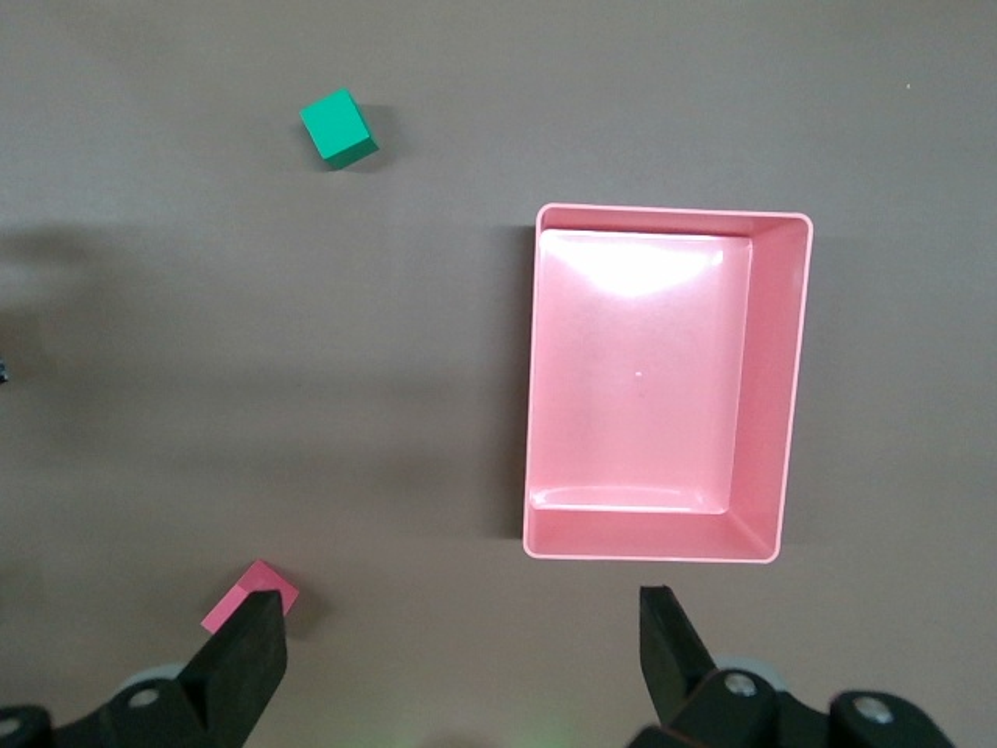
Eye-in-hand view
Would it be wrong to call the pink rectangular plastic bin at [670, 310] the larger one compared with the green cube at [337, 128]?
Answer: no
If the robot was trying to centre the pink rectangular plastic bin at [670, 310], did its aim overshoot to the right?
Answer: no
